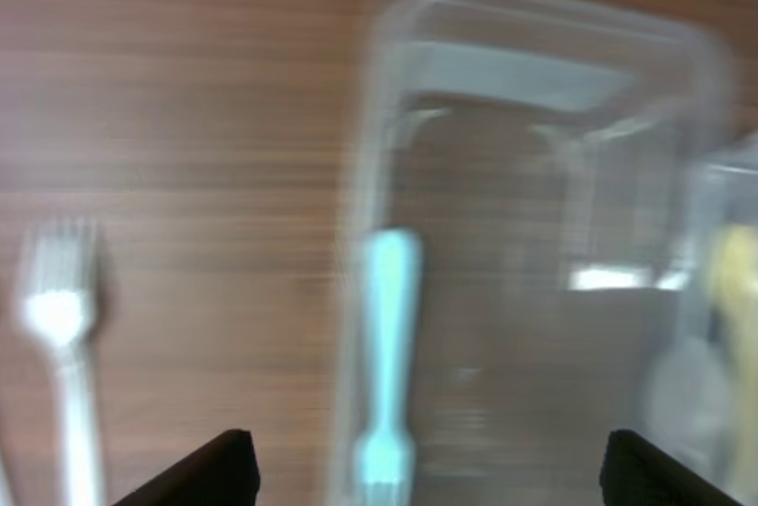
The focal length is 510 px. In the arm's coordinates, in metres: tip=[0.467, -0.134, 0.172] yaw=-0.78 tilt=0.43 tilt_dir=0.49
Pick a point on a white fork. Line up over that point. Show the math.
White fork: at (58, 295)
Going straight down, the gripper lands at: (388, 323)
Gap right in the image ≈ -0.165 m
Gap up in the image ≈ 0.014 m
Image right, in the arm's axes = (cos(yaw), sin(yaw)) = (cos(-0.78), sin(-0.78)) = (0.711, -0.703)
Image up, in the arm's axes = (-sin(yaw), cos(yaw)) = (0.703, 0.711)
Move = gap right × image right + gap up × image up = -0.165 × (0.711, -0.703) + 0.014 × (0.703, 0.711) = (-0.107, 0.126) m
Target = tip + move = (0.467, -0.134) + (-0.107, 0.126) = (0.360, -0.008) m
Length of the move = √((-0.107)² + 0.126²) = 0.165 m
Lined up before the move (within 0.02 m)? 0.165 ≥ 0.02, so no
